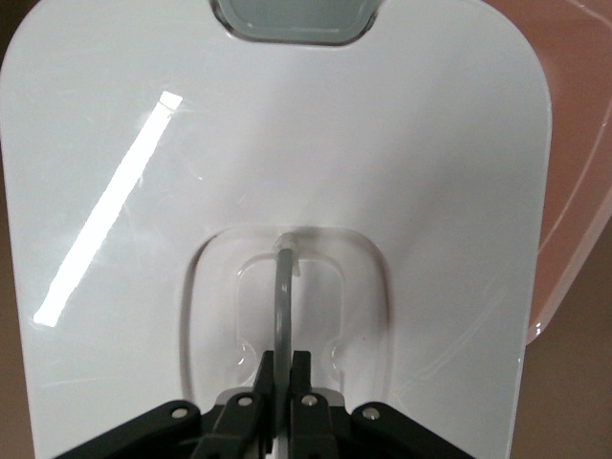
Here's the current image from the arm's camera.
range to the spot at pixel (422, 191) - 0.178 meters
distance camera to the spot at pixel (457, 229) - 0.182 meters
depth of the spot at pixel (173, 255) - 0.178 meters
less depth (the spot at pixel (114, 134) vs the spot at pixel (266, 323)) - The spot at pixel (114, 134)
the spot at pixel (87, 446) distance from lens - 0.095 meters
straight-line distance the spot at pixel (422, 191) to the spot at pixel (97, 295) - 0.165 meters
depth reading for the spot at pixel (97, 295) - 0.178 meters
